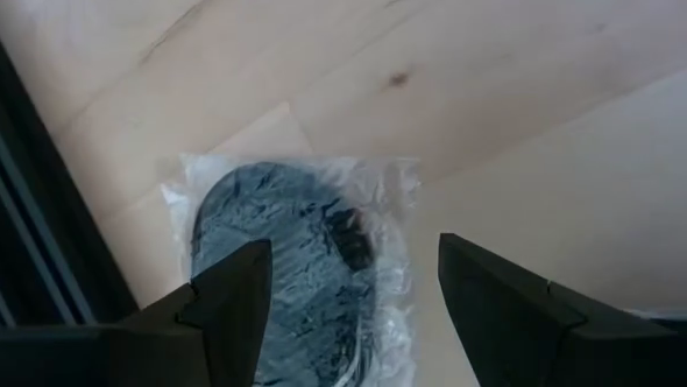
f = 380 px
[INFO] the black frame rail at column 12, row 201 depth value: 162 millimetres
[INFO] the black frame rail at column 12, row 201 horizontal offset from tool tip: left by 143 millimetres
